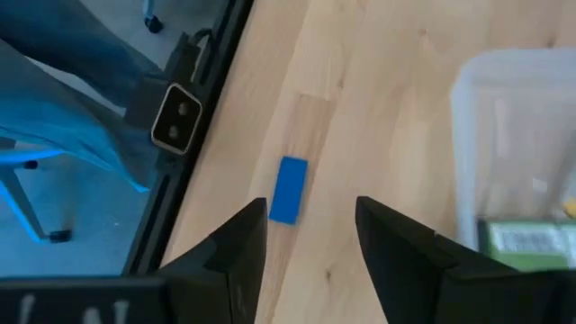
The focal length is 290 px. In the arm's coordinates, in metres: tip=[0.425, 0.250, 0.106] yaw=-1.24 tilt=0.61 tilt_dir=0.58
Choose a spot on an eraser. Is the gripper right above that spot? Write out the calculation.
Eraser: at (288, 188)
Going straight down, the gripper lands at: (326, 220)
Error right in the image ≈ -0.028 m
Error up in the image ≈ 0.024 m
Image right, in the arm's axes = (cos(yaw), sin(yaw)) = (cos(-1.24), sin(-1.24)) = (0.325, -0.946)
Image up, in the arm's axes = (-sin(yaw), cos(yaw)) = (0.946, 0.325)
Move = error right * image right + error up * image up = -0.028 * (0.325, -0.946) + 0.024 * (0.946, 0.325) = (0.014, 0.034) m
Goal = tip + move = (0.425, 0.250) + (0.014, 0.034) = (0.439, 0.284) m
Length of the move = sqrt(0.014^2 + 0.034^2) = 0.037 m
Lined up (within 0.02 m)? 0.037 >= 0.02, so no
